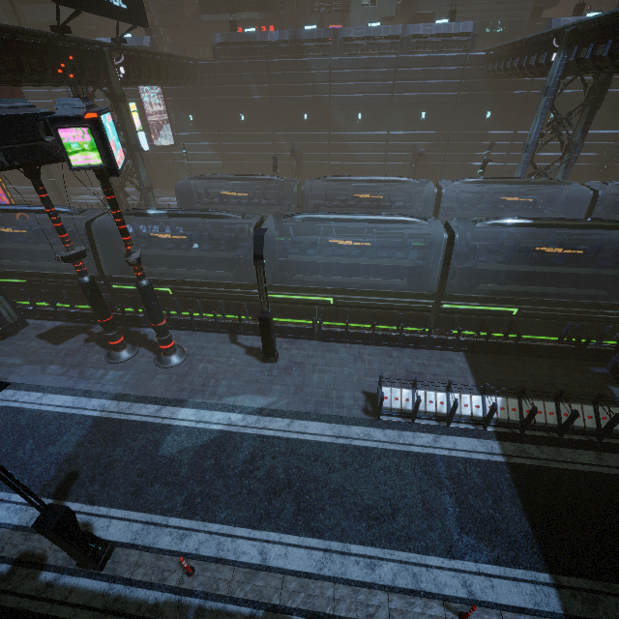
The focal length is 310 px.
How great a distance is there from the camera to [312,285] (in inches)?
578

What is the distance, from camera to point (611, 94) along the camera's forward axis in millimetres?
27391

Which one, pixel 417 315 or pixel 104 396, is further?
pixel 417 315

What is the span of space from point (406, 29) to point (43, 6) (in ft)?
147

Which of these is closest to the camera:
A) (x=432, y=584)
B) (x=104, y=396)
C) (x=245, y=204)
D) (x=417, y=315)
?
(x=432, y=584)

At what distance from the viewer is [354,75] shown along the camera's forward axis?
29.0 metres

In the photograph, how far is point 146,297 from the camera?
1180 cm

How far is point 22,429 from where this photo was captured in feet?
36.2

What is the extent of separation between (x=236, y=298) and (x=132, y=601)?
1119cm

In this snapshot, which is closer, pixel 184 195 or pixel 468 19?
pixel 184 195

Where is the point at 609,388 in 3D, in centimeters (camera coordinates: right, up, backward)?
(1171, -307, -1207)

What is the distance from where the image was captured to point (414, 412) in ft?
35.0

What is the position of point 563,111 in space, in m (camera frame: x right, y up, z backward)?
(23.53, 18.33, -28.69)

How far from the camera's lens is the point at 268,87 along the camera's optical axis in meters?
30.5

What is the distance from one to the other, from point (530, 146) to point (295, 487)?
76.5 feet

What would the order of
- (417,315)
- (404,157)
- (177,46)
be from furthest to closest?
(177,46)
(404,157)
(417,315)

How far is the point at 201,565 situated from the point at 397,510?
17.6 ft

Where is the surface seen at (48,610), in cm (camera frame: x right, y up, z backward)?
(-604, -698, -717)

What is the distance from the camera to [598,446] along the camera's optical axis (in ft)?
33.3

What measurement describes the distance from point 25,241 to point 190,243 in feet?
34.0

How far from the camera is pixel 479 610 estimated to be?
703 cm

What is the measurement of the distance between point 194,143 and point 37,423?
32.4 m

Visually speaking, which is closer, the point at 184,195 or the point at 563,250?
the point at 563,250
